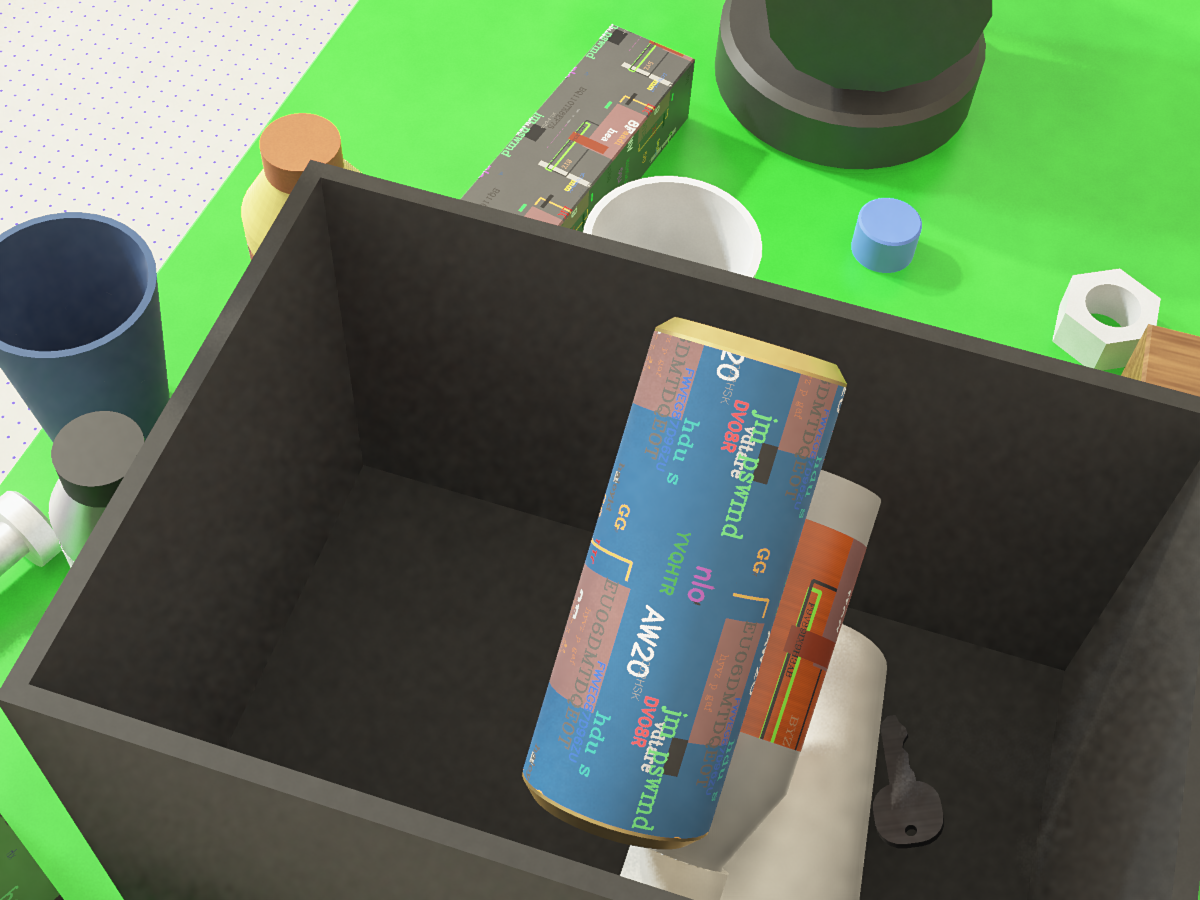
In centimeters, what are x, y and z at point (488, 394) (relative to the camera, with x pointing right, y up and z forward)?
(-4.1, 2.0, 57.6)

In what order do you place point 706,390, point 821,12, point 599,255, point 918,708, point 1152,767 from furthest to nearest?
point 821,12
point 918,708
point 599,255
point 1152,767
point 706,390

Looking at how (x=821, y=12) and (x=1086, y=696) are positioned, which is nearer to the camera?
(x=1086, y=696)

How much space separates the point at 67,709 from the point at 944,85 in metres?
0.506

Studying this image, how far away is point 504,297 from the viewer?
0.527 metres

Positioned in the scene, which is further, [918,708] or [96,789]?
[918,708]

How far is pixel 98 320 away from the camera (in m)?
0.641

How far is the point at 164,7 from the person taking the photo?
6.123ft

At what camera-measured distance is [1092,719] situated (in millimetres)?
532

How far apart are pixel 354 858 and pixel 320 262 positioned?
0.206m

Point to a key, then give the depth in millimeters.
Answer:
(905, 796), 524 millimeters

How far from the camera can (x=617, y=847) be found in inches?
22.03

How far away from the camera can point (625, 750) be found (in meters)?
0.403

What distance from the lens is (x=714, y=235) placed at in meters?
0.602

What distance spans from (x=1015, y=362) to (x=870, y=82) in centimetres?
27.9

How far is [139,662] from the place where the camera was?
0.473m

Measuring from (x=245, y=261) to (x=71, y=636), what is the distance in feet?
1.033

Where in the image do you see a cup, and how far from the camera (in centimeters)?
(77, 305), 63.3 centimeters

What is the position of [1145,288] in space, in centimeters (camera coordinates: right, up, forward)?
(23.8, 7.1, 69.3)
